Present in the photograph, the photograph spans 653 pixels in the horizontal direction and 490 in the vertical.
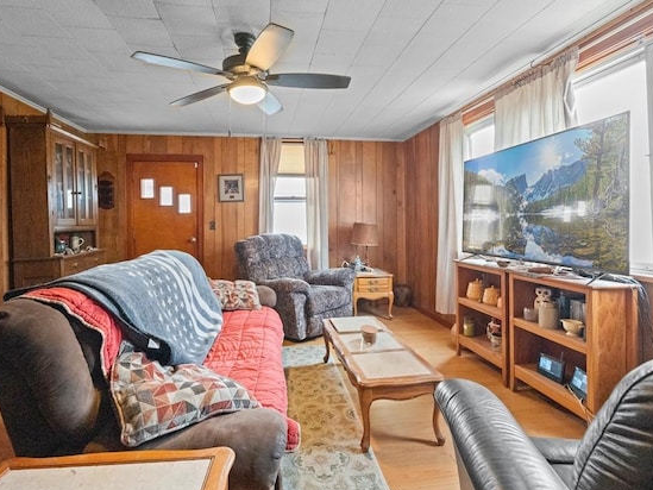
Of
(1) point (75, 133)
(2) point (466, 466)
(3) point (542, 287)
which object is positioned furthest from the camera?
(1) point (75, 133)

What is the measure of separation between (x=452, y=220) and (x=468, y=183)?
0.70 meters

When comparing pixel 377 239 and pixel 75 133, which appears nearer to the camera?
pixel 75 133

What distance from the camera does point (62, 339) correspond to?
1.05m

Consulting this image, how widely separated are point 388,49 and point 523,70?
116cm

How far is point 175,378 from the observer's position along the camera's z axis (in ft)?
4.05

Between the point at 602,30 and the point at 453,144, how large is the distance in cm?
157

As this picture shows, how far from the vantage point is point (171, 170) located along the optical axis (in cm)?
451

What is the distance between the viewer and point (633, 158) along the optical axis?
2144mm

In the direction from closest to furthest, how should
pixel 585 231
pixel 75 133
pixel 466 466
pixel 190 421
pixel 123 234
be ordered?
pixel 466 466
pixel 190 421
pixel 585 231
pixel 75 133
pixel 123 234

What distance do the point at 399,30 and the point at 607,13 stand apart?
1.17 m

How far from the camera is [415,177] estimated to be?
4.76 m

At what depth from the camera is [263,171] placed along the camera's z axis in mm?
4624

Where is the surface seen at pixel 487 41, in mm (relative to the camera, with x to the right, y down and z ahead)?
(1053, -1348, 2376)

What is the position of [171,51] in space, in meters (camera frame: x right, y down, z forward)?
(-1.08, -1.35, 2.38)

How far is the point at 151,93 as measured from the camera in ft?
10.2

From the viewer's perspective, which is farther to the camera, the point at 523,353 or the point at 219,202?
the point at 219,202

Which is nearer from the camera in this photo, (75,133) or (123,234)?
(75,133)

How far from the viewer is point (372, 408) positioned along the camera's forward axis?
227 cm

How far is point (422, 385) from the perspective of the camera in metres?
1.80

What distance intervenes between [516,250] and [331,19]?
196 centimetres

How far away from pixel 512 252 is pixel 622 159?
921mm

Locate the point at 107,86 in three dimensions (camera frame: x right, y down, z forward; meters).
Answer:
(-1.90, -1.38, 2.92)
